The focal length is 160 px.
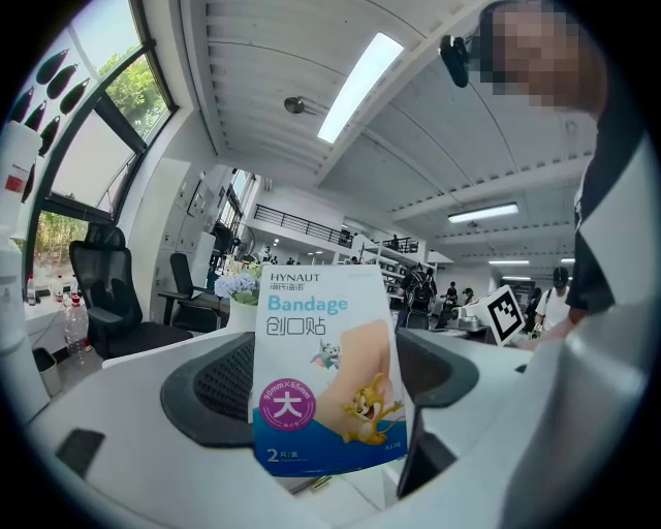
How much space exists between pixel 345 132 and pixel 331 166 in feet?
1.934

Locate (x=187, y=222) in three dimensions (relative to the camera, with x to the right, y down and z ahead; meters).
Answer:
(-1.635, -0.435, 1.423)

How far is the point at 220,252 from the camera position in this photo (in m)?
3.241

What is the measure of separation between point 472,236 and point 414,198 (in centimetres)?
217.9

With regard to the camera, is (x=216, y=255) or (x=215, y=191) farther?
(x=216, y=255)

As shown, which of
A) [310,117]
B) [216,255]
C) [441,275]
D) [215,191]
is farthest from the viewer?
[441,275]

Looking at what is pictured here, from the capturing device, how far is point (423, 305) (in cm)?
184.8

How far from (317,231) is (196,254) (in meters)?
4.004

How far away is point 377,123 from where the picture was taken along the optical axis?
4.661 ft

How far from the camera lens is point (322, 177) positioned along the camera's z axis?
2461 millimetres

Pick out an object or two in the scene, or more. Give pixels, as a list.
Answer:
- bandage box (328, 373)

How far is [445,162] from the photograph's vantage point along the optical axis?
162.8cm

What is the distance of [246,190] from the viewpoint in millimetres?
5202

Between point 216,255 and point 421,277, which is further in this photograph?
point 216,255

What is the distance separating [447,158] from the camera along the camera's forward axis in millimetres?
1548

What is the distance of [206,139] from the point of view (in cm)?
162.3

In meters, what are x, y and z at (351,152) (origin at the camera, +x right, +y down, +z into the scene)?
(0.341, -1.552, 1.970)

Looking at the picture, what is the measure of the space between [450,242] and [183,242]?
220.98 inches
